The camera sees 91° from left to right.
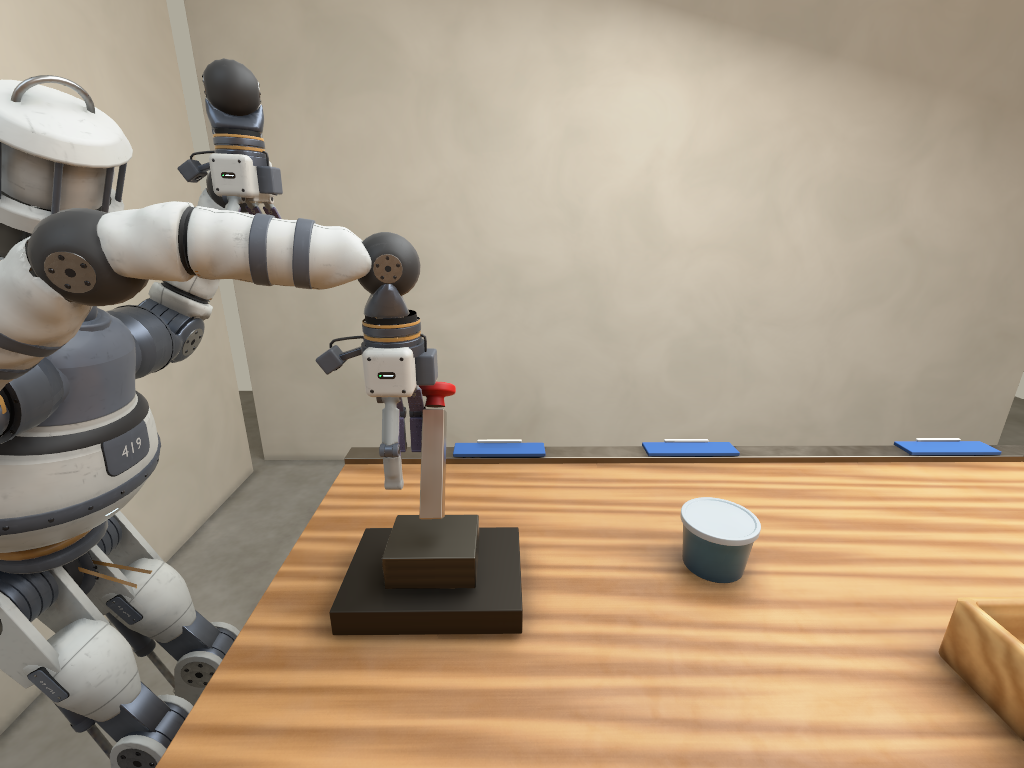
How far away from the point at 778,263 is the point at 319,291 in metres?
2.16

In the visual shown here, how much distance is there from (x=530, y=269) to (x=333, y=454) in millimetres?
1398

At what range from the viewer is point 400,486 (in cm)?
56.0

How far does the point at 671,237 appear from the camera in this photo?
2291mm

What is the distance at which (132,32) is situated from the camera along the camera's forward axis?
169.5 centimetres

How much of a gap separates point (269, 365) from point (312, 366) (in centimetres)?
21.0

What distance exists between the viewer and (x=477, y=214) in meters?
2.25

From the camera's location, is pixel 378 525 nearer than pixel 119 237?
No

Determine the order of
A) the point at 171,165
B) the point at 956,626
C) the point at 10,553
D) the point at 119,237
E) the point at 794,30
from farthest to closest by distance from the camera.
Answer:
the point at 794,30
the point at 171,165
the point at 10,553
the point at 956,626
the point at 119,237

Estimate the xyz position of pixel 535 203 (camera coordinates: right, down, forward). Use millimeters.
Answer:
(105, -808, 2233)

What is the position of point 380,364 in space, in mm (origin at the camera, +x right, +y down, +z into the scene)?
(-139, -21, 526)

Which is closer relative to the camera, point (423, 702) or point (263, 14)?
point (423, 702)

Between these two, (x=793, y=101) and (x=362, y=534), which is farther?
(x=793, y=101)

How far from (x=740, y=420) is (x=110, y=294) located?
2659mm

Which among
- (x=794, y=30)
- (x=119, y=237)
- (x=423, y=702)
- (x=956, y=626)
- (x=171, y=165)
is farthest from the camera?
(x=794, y=30)

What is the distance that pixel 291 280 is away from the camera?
0.49m

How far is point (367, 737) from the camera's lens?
1.528 feet

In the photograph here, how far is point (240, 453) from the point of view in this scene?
238.8 cm

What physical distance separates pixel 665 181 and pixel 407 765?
2293 millimetres

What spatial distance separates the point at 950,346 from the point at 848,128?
47.92 inches

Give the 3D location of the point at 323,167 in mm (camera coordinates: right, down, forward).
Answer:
(-820, -942, 2171)

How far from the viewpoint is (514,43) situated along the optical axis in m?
2.03

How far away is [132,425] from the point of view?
76.7cm
